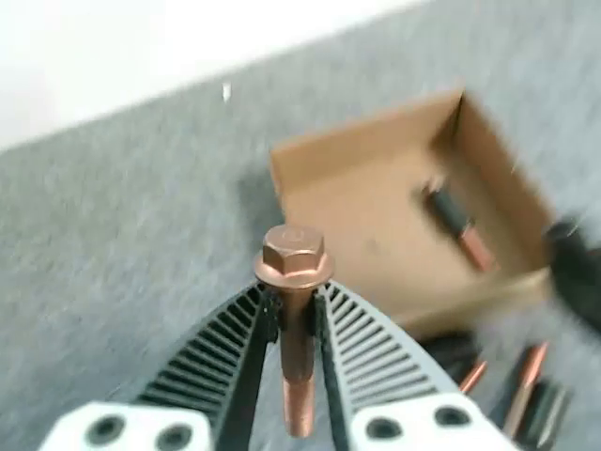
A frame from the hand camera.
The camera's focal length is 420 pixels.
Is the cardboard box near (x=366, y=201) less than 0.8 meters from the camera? Yes.
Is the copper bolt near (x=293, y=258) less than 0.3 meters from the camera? Yes.
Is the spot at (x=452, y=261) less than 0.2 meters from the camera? No.
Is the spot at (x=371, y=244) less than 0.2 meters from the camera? No.
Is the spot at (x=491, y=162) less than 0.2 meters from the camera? No.
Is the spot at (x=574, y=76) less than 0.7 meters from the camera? Yes.
